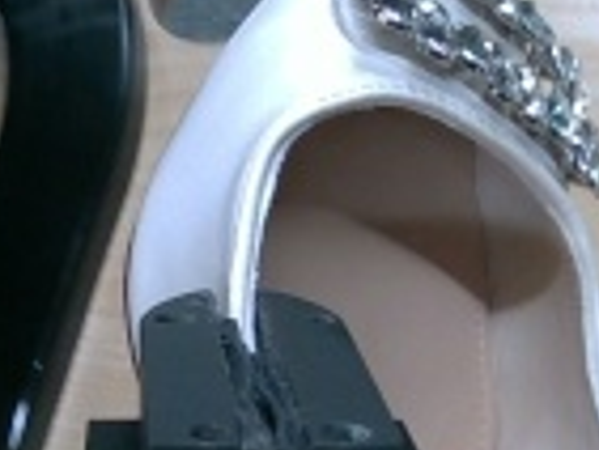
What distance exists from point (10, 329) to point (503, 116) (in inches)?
5.22

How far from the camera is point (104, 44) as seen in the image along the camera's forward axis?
26.6 centimetres

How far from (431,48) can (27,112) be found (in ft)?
0.493

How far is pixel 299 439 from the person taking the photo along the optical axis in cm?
8.3

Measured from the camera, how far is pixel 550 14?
254 millimetres

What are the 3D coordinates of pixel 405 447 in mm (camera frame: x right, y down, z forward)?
(9, 20, 85)

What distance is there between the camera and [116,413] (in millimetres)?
221

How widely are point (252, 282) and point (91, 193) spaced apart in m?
0.132

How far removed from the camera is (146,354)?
0.096 meters

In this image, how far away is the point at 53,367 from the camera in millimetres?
222

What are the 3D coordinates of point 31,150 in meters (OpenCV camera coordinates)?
(-0.074, -0.021, 0.252)

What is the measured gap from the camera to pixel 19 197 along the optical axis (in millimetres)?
245

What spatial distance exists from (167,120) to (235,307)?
0.154 m

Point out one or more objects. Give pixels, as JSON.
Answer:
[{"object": "white shoe", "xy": [409, 239]}]

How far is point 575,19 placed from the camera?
25.2 cm
